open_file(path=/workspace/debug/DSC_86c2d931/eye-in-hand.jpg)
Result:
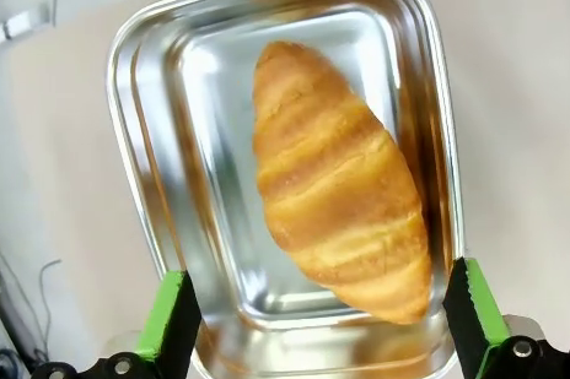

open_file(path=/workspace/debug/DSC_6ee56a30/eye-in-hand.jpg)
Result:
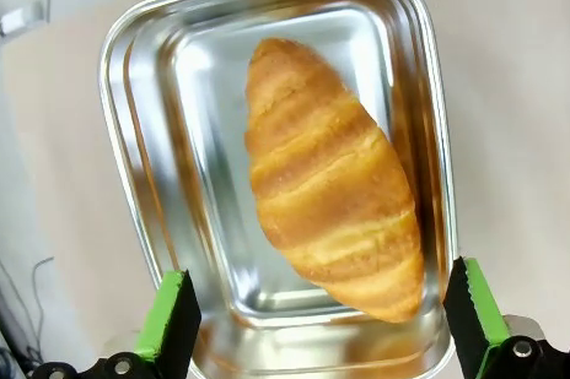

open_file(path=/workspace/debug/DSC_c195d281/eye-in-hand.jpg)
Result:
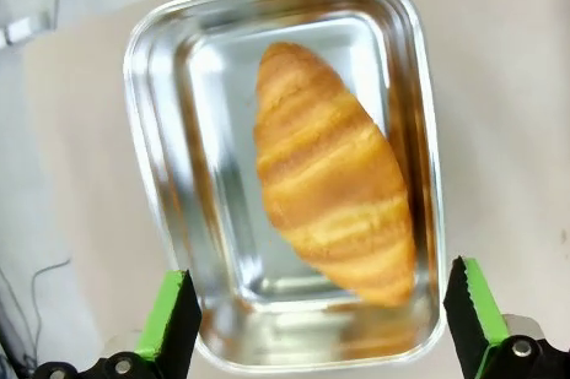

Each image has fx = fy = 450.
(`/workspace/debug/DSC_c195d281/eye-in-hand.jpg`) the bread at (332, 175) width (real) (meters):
0.064
